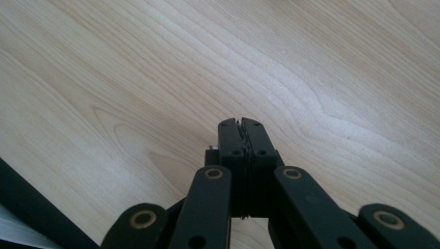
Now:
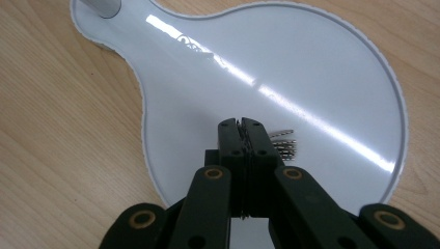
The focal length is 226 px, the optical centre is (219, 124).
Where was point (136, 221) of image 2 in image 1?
on the gripper
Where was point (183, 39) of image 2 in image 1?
out of view
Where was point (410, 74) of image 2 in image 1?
out of view
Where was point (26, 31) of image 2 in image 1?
out of view
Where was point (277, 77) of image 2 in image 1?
out of view
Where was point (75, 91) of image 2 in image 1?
out of view
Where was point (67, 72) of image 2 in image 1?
out of view
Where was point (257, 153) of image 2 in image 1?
on the gripper
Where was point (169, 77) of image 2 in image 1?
out of view
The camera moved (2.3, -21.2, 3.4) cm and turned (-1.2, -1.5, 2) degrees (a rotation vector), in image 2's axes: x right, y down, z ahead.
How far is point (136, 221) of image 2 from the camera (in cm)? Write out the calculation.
Same point in image 1: it moves with the camera, so can't triangulate
Depth ≈ 5.5 cm
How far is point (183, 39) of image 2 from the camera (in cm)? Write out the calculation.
Same point in image 1: out of view, so can't triangulate
Depth ≈ 15.9 cm
